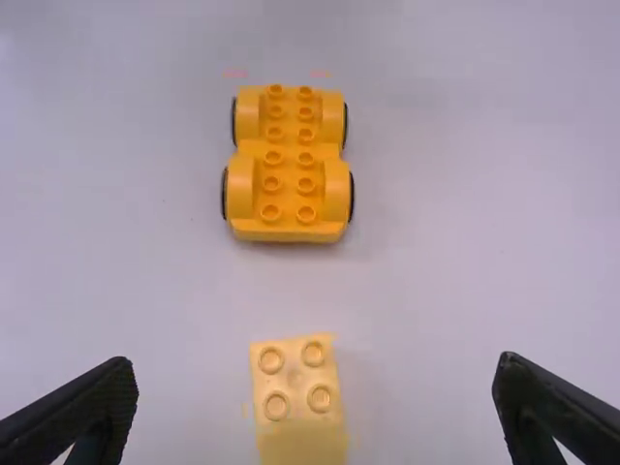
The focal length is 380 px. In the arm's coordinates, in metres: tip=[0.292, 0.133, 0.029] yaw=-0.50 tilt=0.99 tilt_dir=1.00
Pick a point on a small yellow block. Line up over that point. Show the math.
Small yellow block: pixel (298, 388)
Spot straight below the gripper: (302, 401)
Error right in the picture ≈ -0.002 m
Error up in the picture ≈ 0.005 m
Picture right, in the arm's axes = (cos(yaw), sin(yaw)) = (cos(-0.50), sin(-0.50)) = (0.878, -0.479)
Picture up, in the arm's axes = (-sin(yaw), cos(yaw)) = (0.479, 0.878)
Move = error right · picture right + error up · picture up = -0.002 · (0.878, -0.479) + 0.005 · (0.479, 0.878) = (0.001, 0.005) m
Goal = tip + move = (0.292, 0.133) + (0.001, 0.005) = (0.293, 0.138) m
Length of the move = √(0.001² + 0.005²) = 0.005 m
Lined up to begin with (within 0.02 m)? 0.005 < 0.02, so yes
